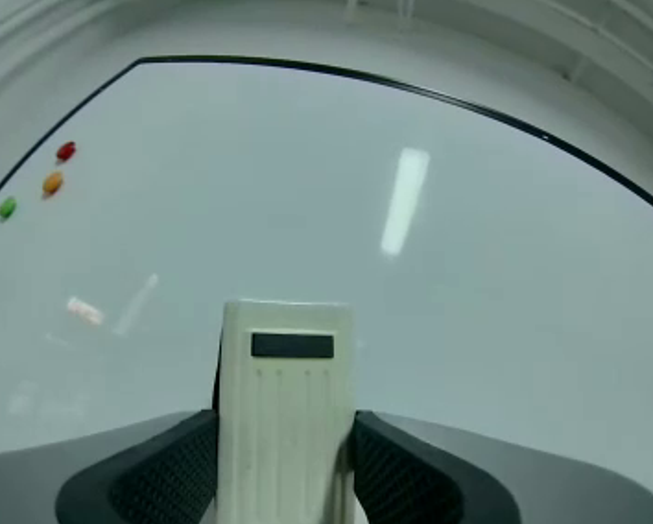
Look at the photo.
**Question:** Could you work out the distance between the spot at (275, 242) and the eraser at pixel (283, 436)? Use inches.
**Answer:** 4.9

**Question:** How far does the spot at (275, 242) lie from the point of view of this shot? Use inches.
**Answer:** 7.3

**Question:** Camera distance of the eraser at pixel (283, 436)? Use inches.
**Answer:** 3.7

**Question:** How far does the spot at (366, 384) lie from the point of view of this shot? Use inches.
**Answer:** 5.6

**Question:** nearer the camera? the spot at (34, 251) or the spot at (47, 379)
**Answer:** spot at (47, 379)

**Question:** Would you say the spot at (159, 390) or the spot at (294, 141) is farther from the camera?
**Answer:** spot at (294, 141)

